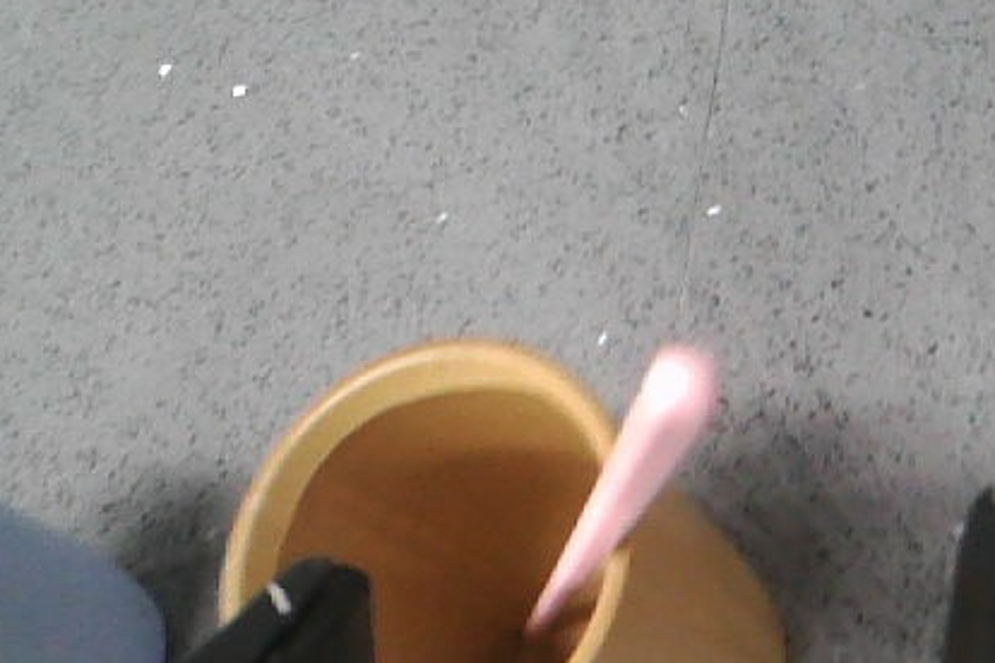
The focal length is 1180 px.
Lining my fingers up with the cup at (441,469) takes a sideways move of 4.6 cm left.
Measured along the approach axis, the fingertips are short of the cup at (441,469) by 13.7 cm.
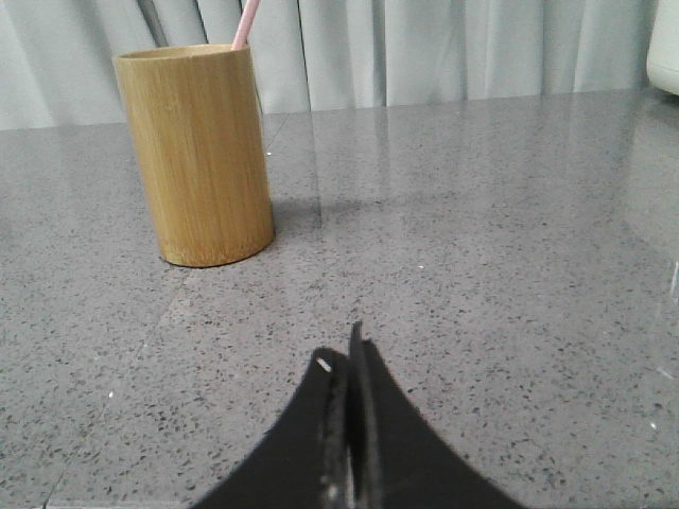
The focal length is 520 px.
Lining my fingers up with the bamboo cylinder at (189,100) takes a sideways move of 8.7 cm left.
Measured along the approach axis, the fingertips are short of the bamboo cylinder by 20.6 cm.
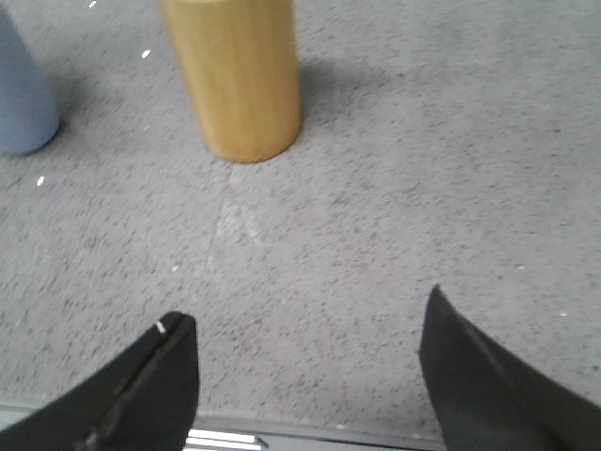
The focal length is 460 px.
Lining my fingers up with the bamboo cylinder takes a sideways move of 4.0 cm left.
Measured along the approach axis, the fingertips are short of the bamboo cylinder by 18.1 cm.
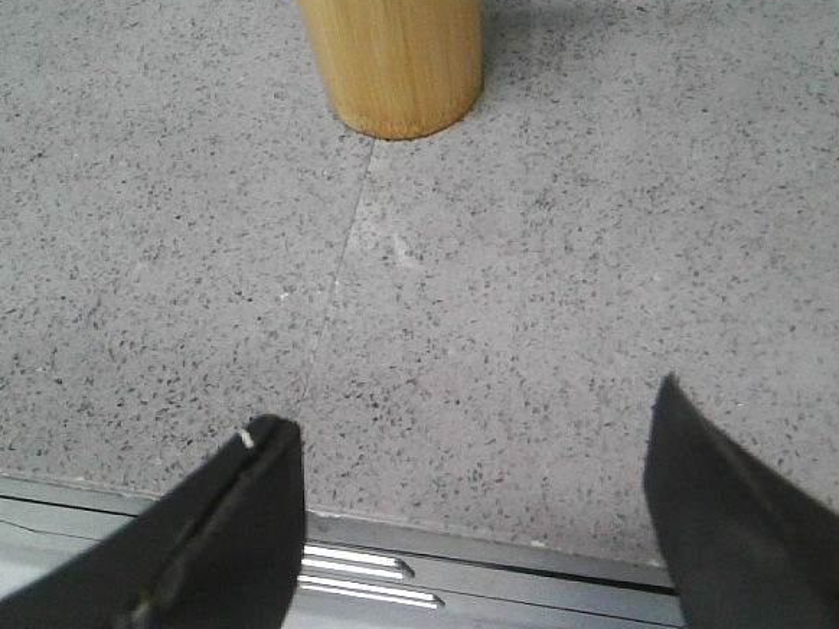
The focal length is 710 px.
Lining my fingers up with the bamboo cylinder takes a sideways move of 3.0 cm left.
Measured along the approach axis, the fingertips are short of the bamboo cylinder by 19.4 cm.
